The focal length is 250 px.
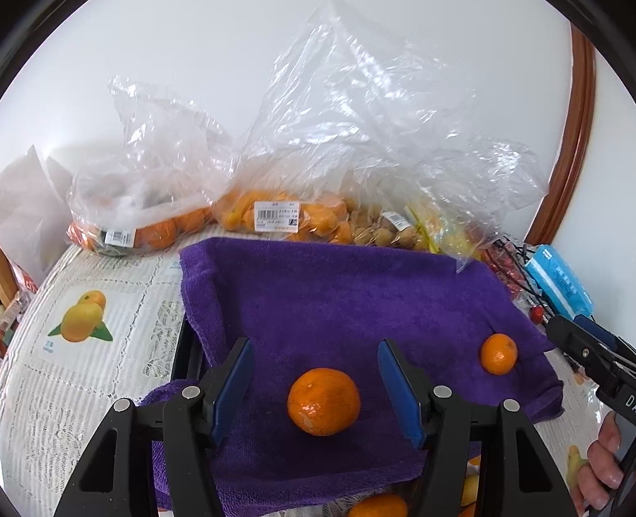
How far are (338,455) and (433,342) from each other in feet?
0.452

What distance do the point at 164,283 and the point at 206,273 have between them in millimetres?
72

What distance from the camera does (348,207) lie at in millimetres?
305

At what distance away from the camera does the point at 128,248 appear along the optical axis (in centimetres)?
21.5

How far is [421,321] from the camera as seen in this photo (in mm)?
228

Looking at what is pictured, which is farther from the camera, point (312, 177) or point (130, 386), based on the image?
point (312, 177)

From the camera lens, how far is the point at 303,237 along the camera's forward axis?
0.974ft

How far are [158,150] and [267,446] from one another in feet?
0.780

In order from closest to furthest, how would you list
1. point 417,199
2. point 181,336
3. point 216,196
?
point 181,336 → point 216,196 → point 417,199

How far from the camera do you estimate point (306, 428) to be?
4.51 inches

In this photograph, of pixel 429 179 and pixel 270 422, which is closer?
pixel 270 422

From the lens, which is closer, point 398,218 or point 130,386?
point 130,386

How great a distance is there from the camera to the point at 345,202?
0.298 meters

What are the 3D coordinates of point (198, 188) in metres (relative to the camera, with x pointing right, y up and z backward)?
(-0.093, 0.057, -0.175)

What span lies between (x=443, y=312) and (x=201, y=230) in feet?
1.003

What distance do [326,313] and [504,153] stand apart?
20.5cm

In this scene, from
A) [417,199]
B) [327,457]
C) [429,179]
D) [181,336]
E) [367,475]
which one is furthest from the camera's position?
[417,199]

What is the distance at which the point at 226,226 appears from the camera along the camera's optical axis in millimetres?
299

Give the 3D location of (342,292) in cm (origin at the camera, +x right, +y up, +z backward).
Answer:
(2.4, -3.3, -24.3)

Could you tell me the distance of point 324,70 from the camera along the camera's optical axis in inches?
5.43

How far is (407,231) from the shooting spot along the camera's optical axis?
1.023ft

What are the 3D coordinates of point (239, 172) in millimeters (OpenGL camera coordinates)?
(-63, 70, -187)

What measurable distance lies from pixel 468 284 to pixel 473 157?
0.177 meters
